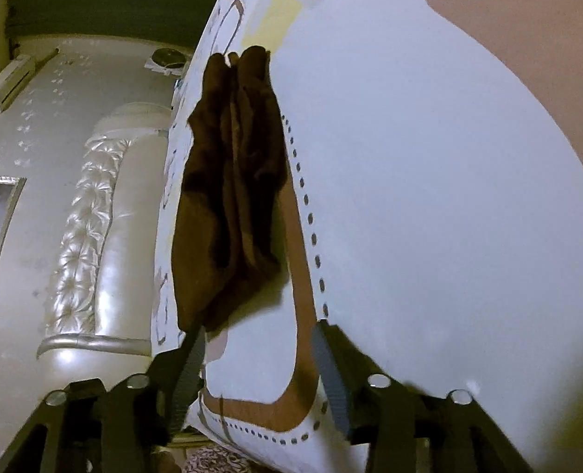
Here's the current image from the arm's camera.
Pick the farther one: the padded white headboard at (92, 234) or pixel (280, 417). Probably the padded white headboard at (92, 234).
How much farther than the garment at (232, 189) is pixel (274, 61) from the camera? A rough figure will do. 51 mm, approximately.
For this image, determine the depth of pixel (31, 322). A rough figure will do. I'd estimate 971 mm.
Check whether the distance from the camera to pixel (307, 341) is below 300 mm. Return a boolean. true
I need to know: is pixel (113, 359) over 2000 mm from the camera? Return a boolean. false
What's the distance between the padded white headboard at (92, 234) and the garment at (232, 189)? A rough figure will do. Best guess: 1309 mm.
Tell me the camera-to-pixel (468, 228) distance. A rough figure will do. Maybe 72 mm.
